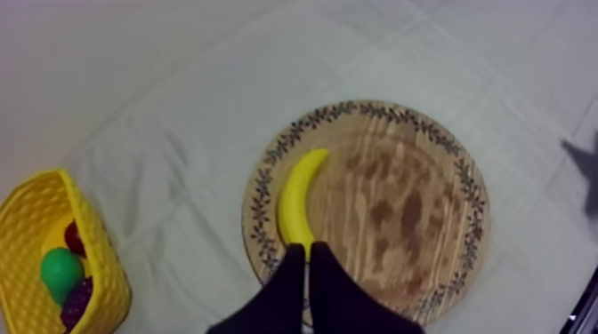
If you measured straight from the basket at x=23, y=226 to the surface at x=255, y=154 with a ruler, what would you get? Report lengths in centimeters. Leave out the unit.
39.5

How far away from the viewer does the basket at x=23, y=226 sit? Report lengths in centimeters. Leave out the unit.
40.6

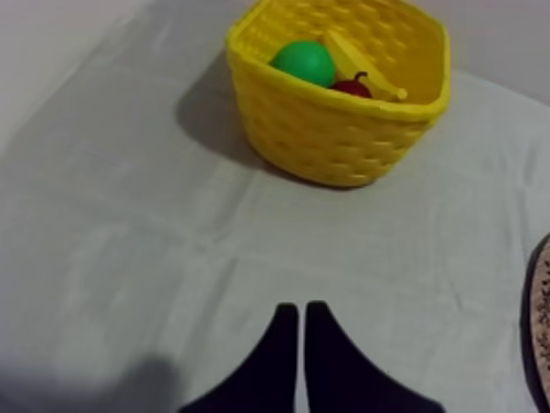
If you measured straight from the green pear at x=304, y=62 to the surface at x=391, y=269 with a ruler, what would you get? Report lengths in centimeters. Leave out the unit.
21.6

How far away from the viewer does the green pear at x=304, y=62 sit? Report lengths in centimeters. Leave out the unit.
40.3

